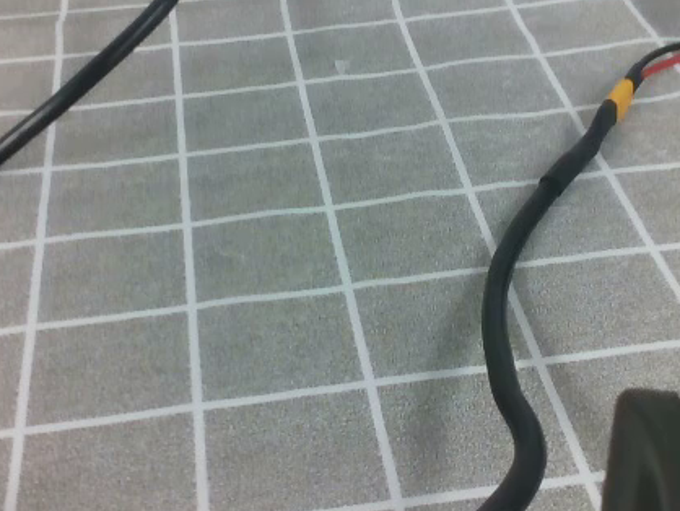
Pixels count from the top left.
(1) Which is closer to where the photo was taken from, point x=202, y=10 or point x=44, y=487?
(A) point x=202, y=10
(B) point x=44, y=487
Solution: (B) point x=44, y=487
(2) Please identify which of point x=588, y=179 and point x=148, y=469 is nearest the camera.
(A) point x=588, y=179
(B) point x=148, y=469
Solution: (B) point x=148, y=469
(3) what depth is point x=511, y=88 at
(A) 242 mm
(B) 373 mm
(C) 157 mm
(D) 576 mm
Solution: (B) 373 mm
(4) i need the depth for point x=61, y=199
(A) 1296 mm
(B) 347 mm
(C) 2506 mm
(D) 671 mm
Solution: (B) 347 mm
